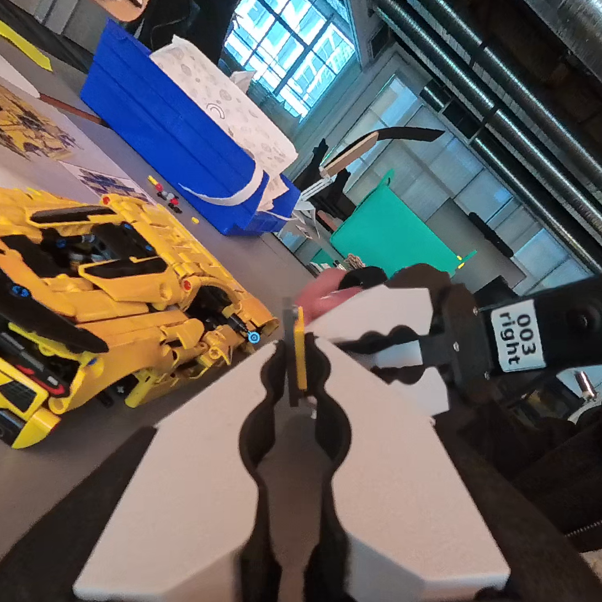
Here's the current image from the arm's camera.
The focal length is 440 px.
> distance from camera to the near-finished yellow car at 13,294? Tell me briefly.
Maybe 6.0 inches.
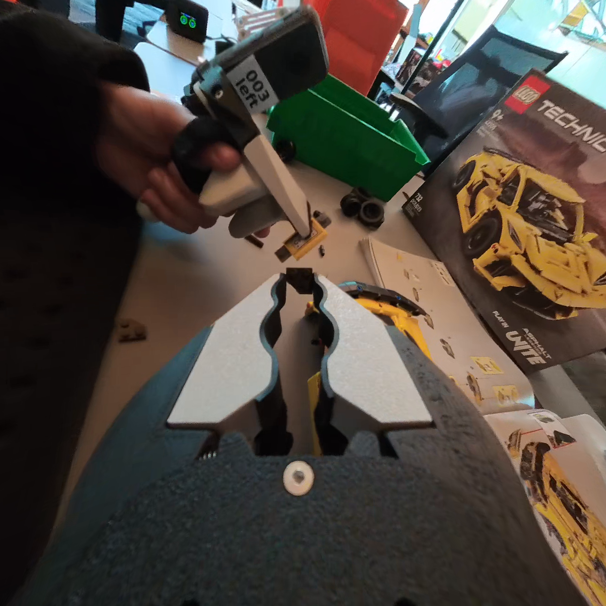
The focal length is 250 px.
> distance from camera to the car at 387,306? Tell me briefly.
Maybe 9.7 inches.
